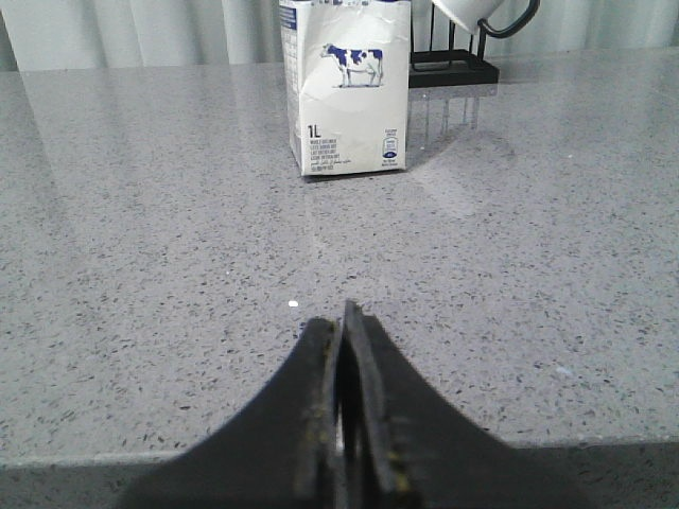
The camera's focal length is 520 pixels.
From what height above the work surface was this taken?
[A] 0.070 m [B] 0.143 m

B

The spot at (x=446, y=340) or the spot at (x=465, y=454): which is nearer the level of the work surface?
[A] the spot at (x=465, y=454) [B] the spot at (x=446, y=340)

B

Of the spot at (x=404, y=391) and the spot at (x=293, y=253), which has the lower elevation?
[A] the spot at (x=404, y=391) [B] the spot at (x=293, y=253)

B

